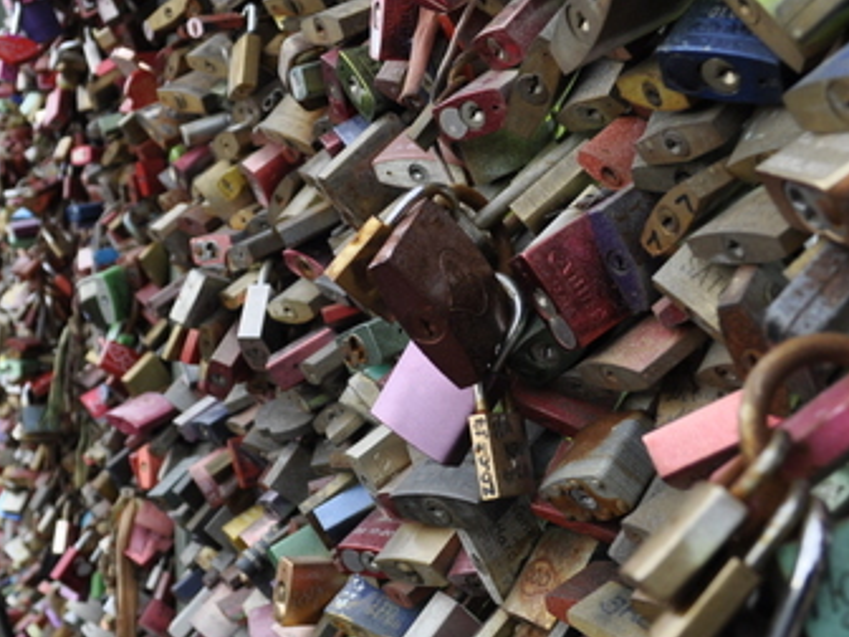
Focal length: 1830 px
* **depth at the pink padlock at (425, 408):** 52.8 cm
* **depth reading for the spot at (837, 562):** 47.9 cm
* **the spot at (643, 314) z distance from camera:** 51.2 cm
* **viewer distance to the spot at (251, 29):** 58.2 cm
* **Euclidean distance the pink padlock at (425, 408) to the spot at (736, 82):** 12.6 cm
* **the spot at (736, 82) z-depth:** 49.7 cm
